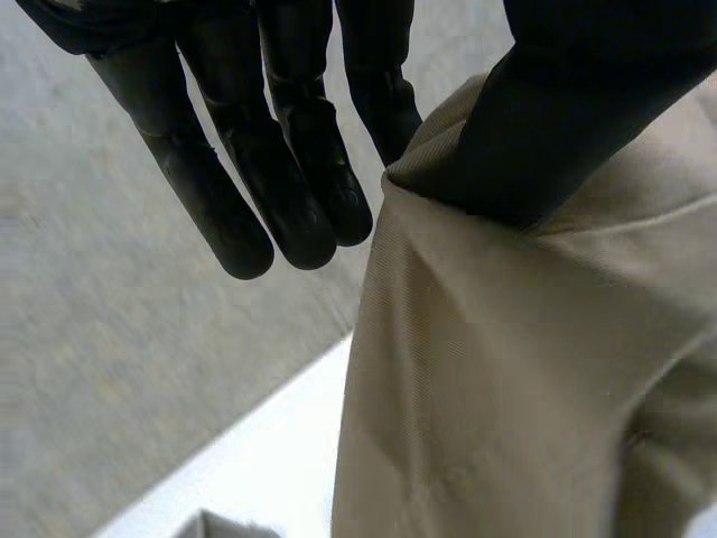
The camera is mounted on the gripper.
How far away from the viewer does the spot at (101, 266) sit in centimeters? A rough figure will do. 56
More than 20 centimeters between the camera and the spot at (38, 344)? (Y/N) Y
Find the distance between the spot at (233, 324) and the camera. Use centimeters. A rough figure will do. 63
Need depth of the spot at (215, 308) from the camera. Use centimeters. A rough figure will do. 62
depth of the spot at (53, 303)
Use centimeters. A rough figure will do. 55
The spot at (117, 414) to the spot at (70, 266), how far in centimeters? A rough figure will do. 21
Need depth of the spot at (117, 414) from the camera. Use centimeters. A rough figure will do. 60
